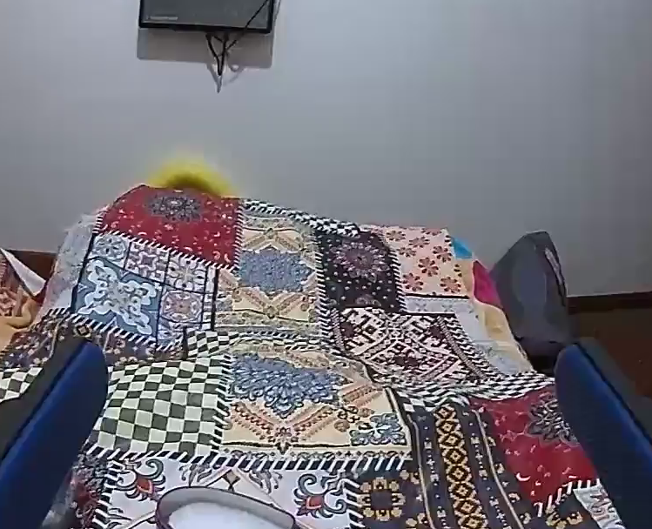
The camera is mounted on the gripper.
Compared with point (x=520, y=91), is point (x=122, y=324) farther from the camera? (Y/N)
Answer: N
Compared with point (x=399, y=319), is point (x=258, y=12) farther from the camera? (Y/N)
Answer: Y
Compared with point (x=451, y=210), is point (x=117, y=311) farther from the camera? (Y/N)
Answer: N
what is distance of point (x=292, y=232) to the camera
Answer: approximately 99.2 cm
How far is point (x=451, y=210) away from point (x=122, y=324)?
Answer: approximately 135.0 cm
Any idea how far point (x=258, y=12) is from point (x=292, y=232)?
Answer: approximately 78.7 cm
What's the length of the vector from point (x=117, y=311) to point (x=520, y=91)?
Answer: approximately 150.7 cm
